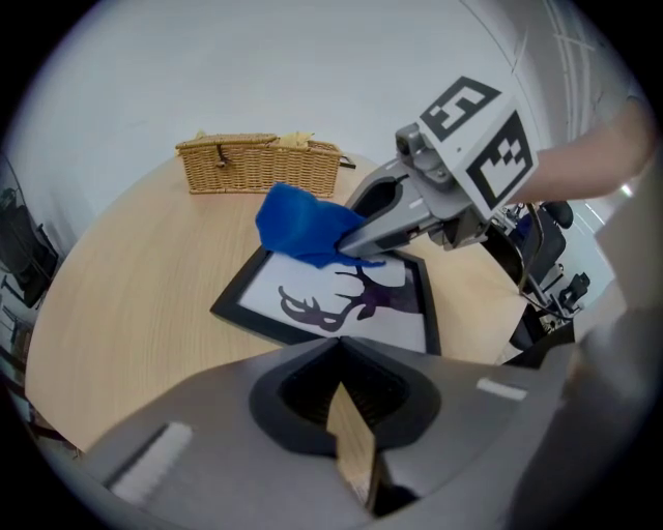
the spot at (465, 197) depth (from camera) (cm) = 8.1
the spot at (472, 228)/the spot at (259, 128) closer to camera = spot at (472, 228)
distance from camera to the spot at (307, 273) (cm) = 15.8
